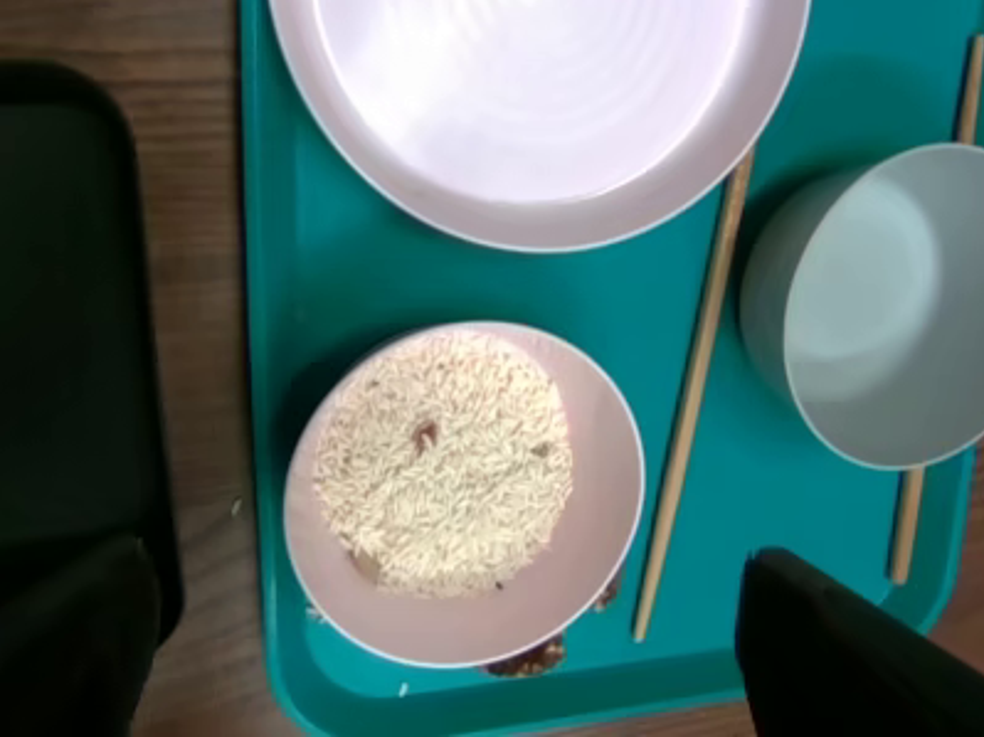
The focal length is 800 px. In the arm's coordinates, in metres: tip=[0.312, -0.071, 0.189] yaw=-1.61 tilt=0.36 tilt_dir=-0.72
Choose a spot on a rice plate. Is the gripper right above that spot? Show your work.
Rice plate: at (462, 476)
Where the gripper would land: (321, 296)
Error right in the picture ≈ 0.049 m
Error up in the picture ≈ -0.064 m
Picture right, in the arm's axes = (cos(yaw), sin(yaw)) = (cos(-1.61), sin(-1.61)) = (-0.039, -0.999)
Picture up, in the arm's axes = (-sin(yaw), cos(yaw)) = (0.999, -0.039)
Move = error right * picture right + error up * picture up = 0.049 * (-0.039, -0.999) + (-0.064) * (0.999, -0.039) = (-0.066, -0.046) m
Target = tip + move = (0.312, -0.071) + (-0.066, -0.046) = (0.246, -0.117) m
Length of the move = sqrt((-0.066)^2 + (-0.046)^2) = 0.080 m
Lined up (within 0.02 m)? 0.080 >= 0.02, so no
